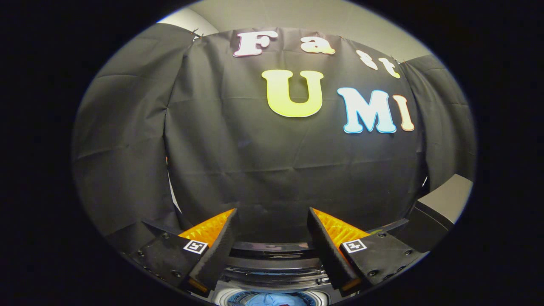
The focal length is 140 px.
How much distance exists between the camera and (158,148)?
0.46 metres

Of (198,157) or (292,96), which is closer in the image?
(198,157)

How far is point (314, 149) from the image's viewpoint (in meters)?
0.66

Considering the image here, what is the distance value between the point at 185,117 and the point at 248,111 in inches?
12.20

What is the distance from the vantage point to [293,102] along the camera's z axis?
0.65 m

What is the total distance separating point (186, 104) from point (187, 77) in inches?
7.83

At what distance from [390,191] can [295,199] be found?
2.115ft

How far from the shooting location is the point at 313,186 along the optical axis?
0.68m

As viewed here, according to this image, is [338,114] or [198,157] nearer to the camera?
[198,157]

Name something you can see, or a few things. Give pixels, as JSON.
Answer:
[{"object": "pale wall", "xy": [306, 17]}, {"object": "washing machine", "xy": [272, 272]}]

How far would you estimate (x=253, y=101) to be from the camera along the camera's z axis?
62.0cm

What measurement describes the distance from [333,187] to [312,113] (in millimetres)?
451

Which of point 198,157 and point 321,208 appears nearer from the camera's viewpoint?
point 198,157

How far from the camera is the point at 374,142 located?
0.64m

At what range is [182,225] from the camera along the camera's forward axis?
0.54 metres

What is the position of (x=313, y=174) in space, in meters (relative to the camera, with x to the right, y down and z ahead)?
(0.182, 0.088, 0.671)

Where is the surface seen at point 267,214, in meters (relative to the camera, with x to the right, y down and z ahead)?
(-0.046, 0.333, 0.670)

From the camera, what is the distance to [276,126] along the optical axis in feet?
2.13
